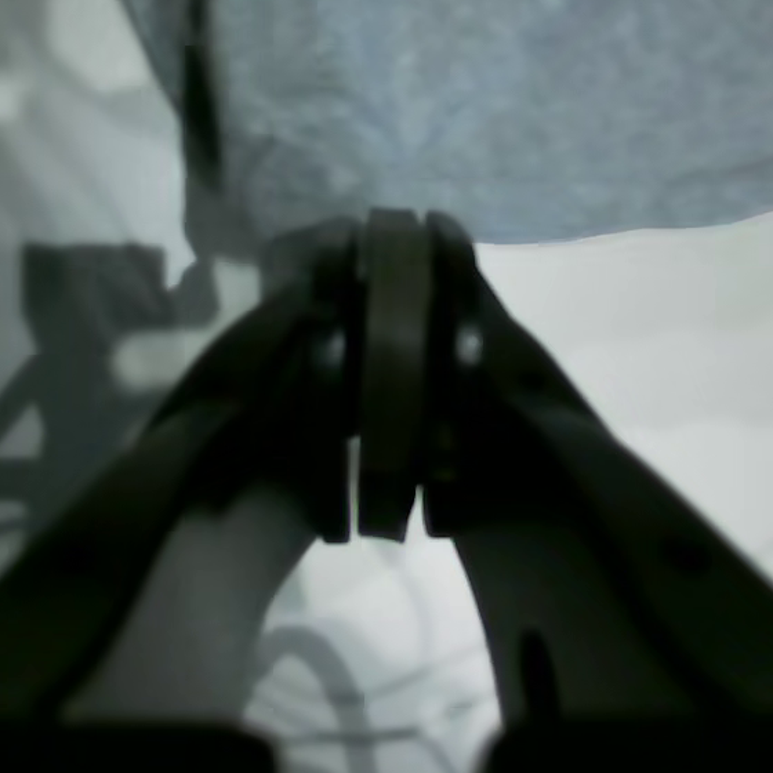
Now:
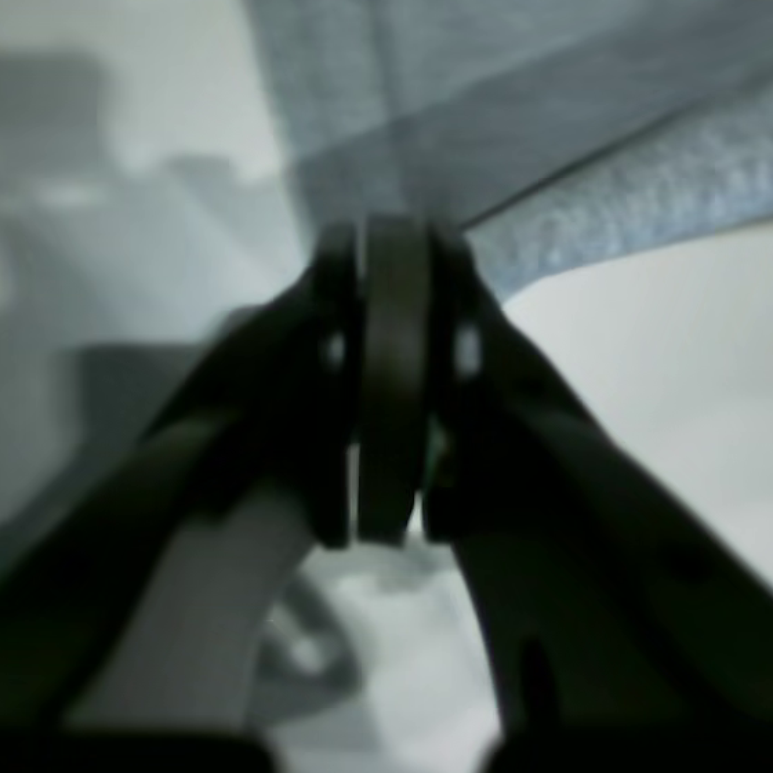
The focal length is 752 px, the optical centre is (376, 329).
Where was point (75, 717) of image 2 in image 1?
on the gripper
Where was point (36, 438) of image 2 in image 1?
out of view
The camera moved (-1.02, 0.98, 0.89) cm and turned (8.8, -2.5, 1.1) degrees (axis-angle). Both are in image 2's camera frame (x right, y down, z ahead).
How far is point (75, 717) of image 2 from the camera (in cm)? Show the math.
Same point in image 1: it moves with the camera, so can't triangulate
Depth by eye ≈ 5.0 cm
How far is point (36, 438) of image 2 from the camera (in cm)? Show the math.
Same point in image 1: out of view, so can't triangulate
Depth by eye ≈ 24.0 cm
